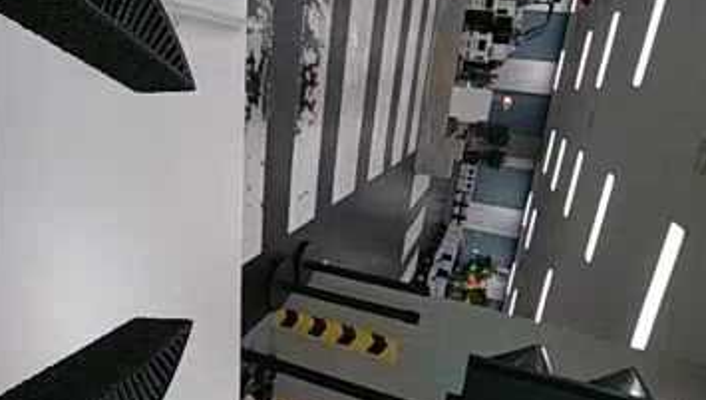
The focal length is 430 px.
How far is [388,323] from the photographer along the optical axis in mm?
2764

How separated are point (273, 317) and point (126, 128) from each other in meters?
2.383

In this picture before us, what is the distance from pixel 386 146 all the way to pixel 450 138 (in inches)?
189.77

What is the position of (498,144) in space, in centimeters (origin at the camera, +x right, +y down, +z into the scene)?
(481.0, -184.8, 1435.3)

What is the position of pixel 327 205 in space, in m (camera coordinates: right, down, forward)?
(-0.196, 0.045, 3.284)

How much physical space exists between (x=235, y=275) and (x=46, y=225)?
1.094 ft

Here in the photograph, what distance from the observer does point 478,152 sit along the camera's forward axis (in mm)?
14623

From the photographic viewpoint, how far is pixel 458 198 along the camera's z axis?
49.283ft

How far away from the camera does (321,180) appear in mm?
3062

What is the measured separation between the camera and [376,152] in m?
4.334

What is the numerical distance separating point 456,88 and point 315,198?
19.795 feet

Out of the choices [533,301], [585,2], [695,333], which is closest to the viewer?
[695,333]

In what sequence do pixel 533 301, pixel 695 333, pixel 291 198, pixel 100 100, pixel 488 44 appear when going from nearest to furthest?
1. pixel 100 100
2. pixel 291 198
3. pixel 695 333
4. pixel 488 44
5. pixel 533 301

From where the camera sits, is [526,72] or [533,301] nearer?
[533,301]

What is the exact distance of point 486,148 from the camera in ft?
47.591

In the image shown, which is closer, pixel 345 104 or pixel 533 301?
pixel 345 104

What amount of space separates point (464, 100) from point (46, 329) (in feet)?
28.260

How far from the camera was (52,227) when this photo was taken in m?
0.379

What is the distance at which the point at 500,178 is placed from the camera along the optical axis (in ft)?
47.842

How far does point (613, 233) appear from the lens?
5205 millimetres

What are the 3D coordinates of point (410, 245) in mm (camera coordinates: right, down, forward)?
(1066, 847, 7993)

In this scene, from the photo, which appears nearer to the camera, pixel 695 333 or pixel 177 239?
pixel 177 239

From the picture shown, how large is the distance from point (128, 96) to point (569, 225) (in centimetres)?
832.1
